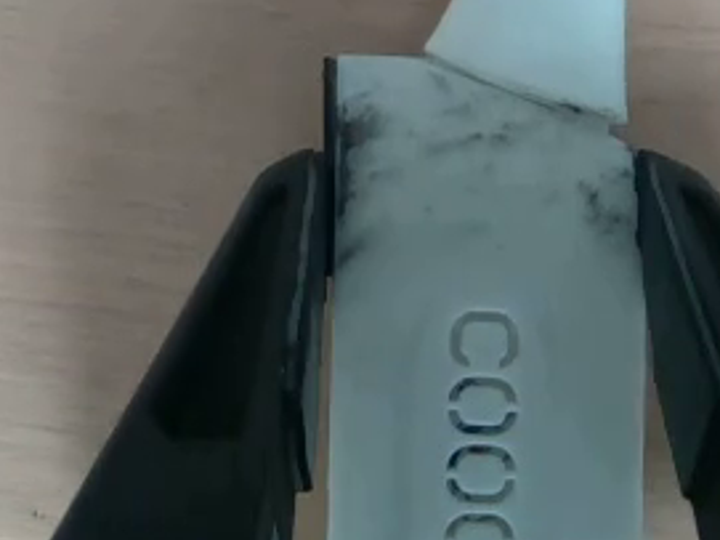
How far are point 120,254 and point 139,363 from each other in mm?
16

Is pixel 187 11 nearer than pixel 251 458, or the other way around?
pixel 251 458

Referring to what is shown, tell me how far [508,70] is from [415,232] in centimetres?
2.7

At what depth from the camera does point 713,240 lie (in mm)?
102

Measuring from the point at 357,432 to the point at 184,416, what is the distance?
0.117 ft

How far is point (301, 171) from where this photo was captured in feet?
0.379

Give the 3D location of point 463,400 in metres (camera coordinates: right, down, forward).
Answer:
(0.014, 0.017, 0.116)

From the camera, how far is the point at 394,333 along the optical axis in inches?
4.61

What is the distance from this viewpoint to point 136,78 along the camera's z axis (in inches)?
5.33

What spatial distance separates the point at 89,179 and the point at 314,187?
0.131 feet

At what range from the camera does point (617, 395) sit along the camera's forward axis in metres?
0.117

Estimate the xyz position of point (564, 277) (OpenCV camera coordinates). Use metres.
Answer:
(0.028, 0.001, 0.117)

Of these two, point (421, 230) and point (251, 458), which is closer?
point (251, 458)

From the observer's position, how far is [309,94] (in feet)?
0.440

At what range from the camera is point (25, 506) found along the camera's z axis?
0.128 meters

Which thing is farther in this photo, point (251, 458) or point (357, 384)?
point (357, 384)

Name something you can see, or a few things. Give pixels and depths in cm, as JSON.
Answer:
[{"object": "knife", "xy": [484, 336], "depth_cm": 11.6}]

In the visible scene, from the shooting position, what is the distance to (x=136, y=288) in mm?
131
